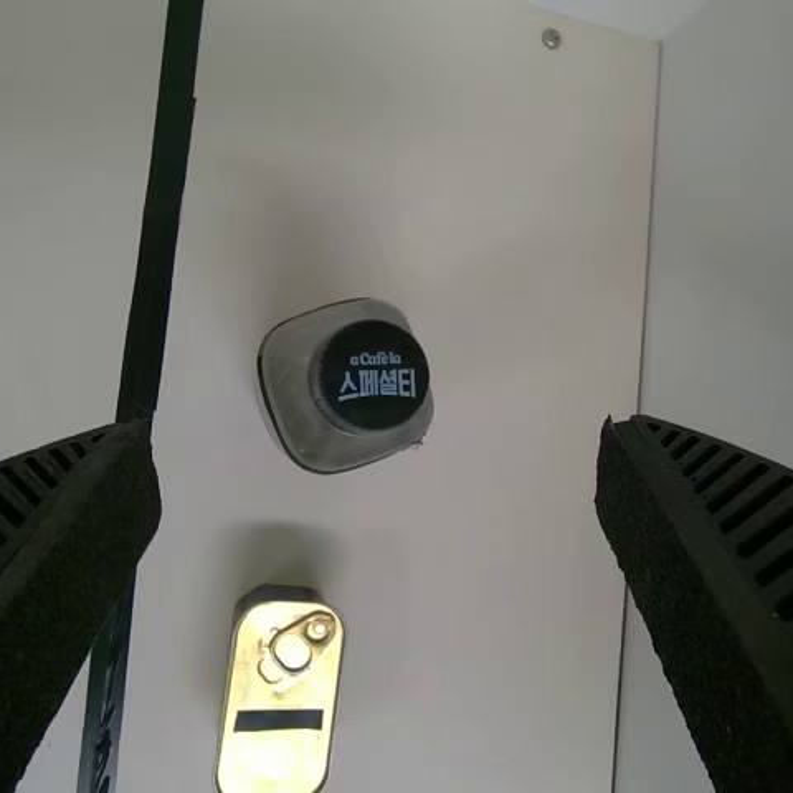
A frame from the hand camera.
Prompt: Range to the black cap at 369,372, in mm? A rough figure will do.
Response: 217 millimetres.

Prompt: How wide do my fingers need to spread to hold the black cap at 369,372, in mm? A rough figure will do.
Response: 39 millimetres.

